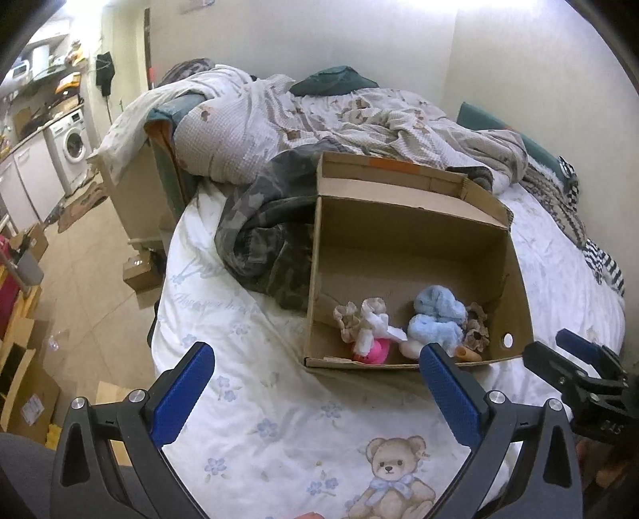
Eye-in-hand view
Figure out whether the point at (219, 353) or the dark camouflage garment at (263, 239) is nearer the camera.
point at (219, 353)
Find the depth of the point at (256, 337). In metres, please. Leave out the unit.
0.295
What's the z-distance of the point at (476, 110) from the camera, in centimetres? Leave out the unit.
104.0
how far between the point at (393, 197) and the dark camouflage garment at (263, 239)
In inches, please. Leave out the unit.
7.5
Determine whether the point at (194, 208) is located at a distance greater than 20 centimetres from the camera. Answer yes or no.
Yes
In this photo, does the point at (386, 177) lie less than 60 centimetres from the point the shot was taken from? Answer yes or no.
Yes
